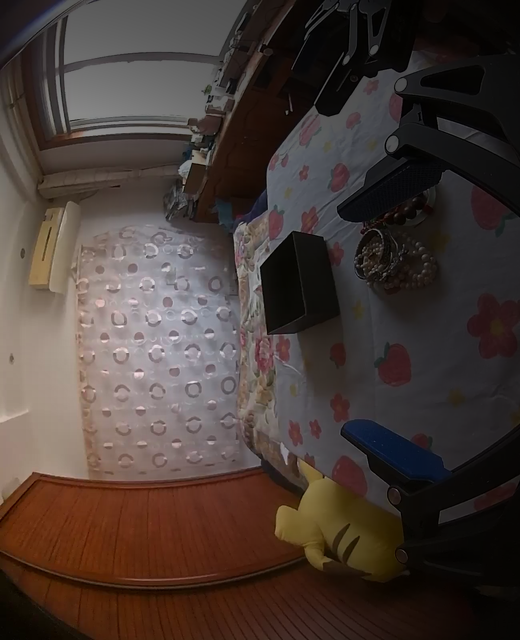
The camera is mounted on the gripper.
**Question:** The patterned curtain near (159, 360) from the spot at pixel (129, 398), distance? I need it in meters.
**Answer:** 0.45

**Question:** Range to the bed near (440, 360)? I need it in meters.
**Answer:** 0.20

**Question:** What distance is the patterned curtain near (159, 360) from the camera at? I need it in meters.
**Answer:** 1.94

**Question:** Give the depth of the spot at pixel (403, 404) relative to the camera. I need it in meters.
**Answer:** 0.23

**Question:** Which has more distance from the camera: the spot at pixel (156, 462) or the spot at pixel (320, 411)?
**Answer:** spot at pixel (156, 462)

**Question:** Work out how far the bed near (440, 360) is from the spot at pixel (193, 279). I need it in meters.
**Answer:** 2.19

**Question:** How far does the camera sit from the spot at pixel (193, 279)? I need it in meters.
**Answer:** 2.15

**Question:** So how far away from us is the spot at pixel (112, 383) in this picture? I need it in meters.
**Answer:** 1.72

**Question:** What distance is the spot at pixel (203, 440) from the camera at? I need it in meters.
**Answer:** 1.97

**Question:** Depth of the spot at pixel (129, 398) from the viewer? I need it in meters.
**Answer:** 1.76

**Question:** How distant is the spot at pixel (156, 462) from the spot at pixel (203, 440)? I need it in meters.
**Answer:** 0.50

